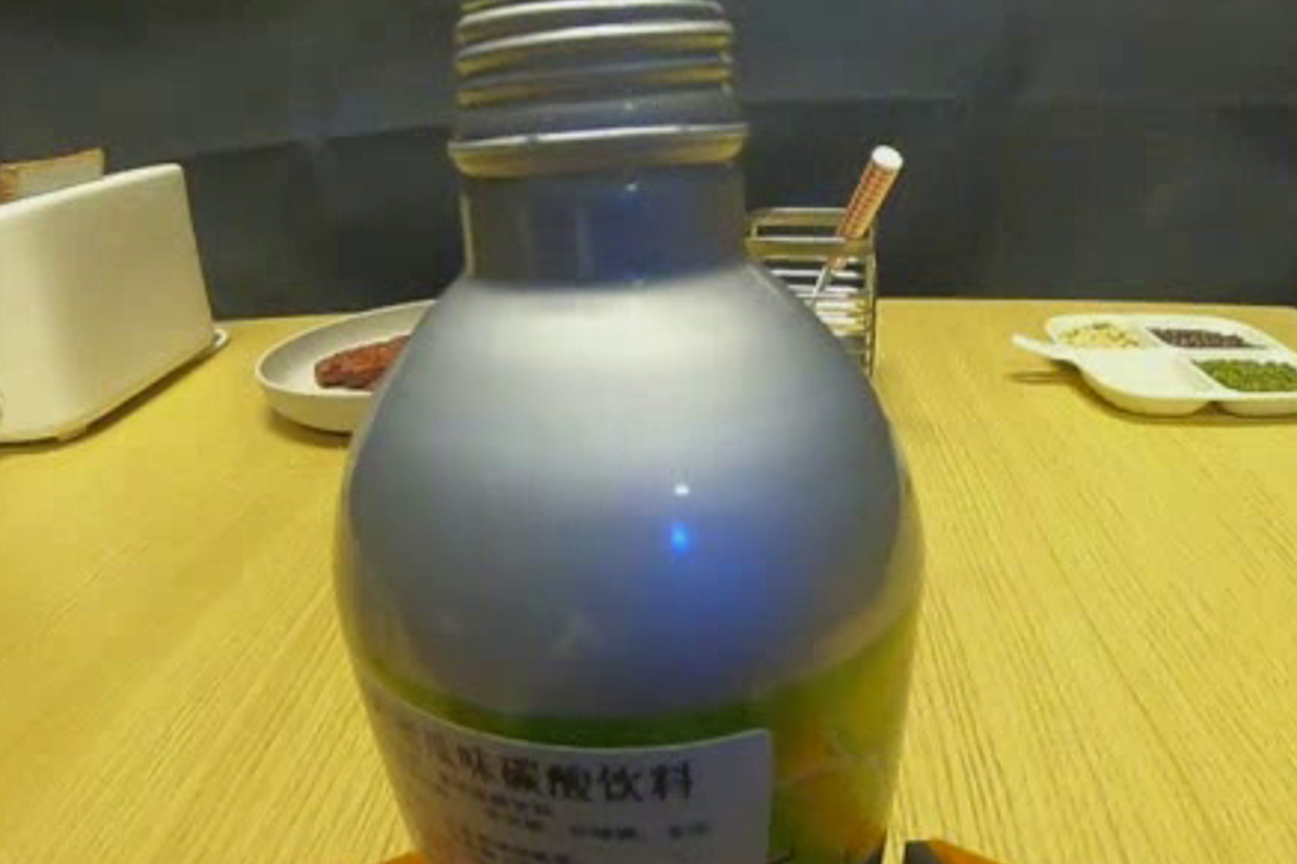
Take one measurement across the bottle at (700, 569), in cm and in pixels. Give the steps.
True size ~ 5.8 cm
Endpoints: (340, 529), (919, 594)
Size in the image = sqrt((919 - 340)**2 + (594 - 529)**2) = 583 px
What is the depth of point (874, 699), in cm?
9.9
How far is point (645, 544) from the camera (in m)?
0.083
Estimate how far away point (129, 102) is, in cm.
79.9
